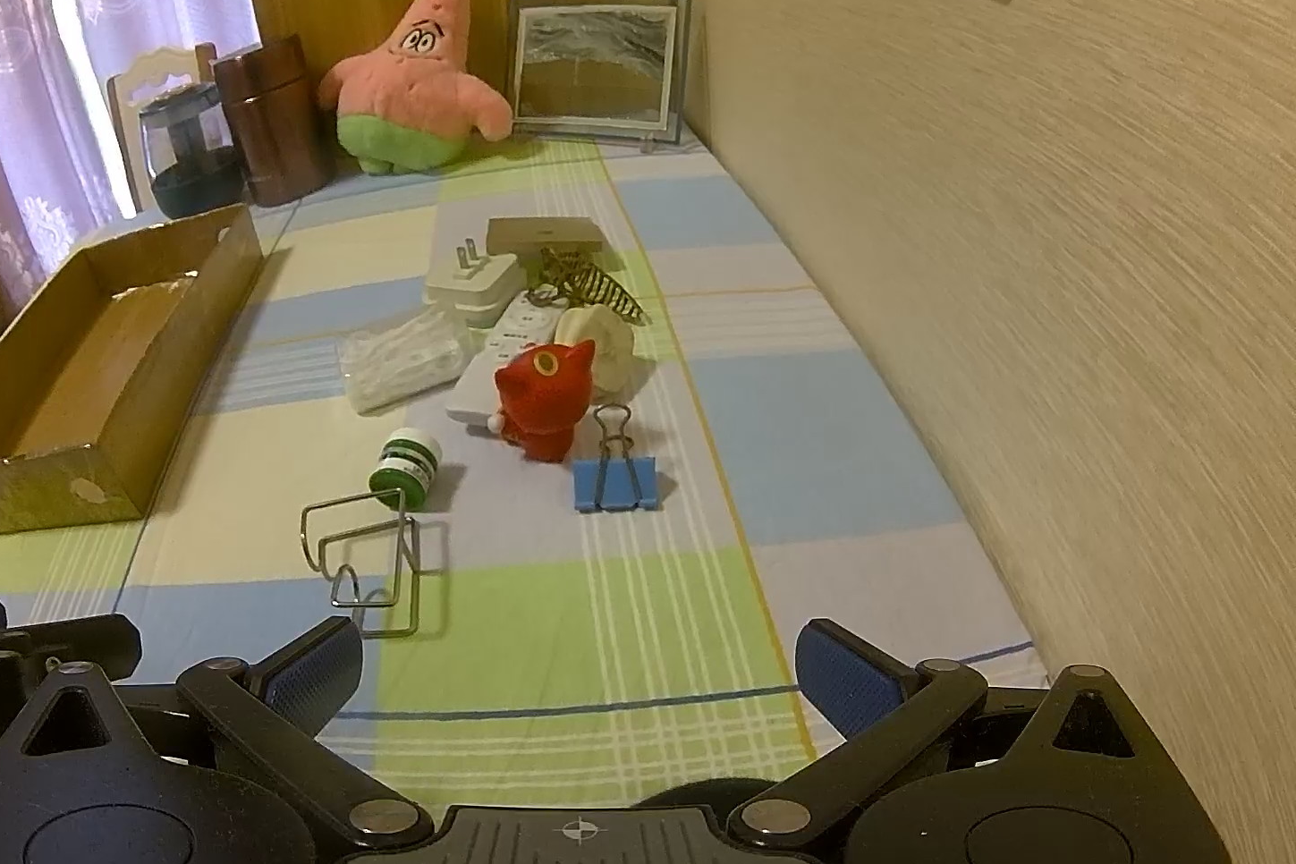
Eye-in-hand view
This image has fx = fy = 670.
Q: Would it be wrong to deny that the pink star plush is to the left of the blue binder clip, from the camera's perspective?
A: Yes.
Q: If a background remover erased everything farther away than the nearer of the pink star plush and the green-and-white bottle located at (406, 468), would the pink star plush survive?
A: No.
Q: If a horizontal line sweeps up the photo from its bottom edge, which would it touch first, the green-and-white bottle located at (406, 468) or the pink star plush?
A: The green-and-white bottle.
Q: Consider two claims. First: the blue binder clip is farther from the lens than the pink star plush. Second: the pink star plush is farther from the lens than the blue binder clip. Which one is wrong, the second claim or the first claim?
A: The first claim.
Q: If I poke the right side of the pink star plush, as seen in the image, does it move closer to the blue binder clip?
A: No.
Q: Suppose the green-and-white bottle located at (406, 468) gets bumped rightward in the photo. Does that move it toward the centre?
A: Yes.
